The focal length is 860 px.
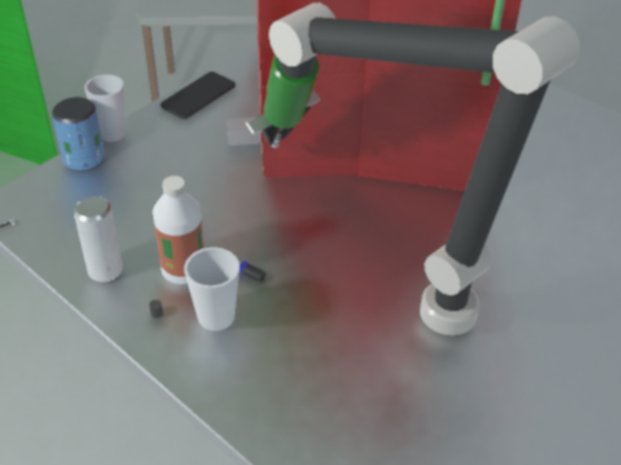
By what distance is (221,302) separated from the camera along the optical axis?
116.9cm

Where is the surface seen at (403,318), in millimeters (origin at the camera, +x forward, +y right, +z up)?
(1242, 131, -123)

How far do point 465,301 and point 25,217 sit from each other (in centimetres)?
71.2

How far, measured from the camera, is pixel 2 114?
2.698m

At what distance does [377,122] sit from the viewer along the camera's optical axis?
137.7 centimetres

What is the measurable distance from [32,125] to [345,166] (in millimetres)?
1554

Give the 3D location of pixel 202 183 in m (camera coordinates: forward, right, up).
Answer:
(1.447, -0.183, 0.084)

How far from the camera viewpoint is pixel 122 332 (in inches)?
47.70

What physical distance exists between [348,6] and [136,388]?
1273 millimetres

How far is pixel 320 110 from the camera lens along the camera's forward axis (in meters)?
1.370

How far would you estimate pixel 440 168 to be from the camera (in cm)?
141.5

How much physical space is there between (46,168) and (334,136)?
508mm

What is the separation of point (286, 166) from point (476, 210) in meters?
0.460

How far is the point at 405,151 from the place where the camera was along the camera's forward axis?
1406 mm

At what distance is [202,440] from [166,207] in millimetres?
1022

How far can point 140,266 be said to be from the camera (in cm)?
130.5

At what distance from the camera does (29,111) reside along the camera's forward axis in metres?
2.629

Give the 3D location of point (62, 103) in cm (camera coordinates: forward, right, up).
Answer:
(142.2, -42.0, 21.9)
